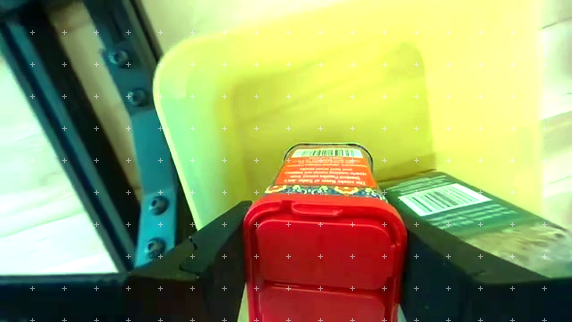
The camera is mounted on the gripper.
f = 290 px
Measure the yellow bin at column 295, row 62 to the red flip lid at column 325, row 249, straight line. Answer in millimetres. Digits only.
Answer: 115
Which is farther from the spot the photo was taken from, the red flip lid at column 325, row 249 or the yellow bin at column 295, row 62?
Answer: yellow bin
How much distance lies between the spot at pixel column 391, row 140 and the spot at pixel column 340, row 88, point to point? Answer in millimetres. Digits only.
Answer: 43
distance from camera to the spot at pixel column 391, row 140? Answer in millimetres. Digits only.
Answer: 168
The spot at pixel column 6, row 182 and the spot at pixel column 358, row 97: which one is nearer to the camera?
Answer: spot at pixel column 358, row 97
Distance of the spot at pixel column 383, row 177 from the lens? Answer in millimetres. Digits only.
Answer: 174
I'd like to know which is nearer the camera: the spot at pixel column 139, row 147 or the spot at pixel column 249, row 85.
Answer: spot at pixel column 139, row 147
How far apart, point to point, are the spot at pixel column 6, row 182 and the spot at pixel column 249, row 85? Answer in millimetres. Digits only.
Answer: 180
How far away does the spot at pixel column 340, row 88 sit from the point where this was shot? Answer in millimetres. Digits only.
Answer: 163
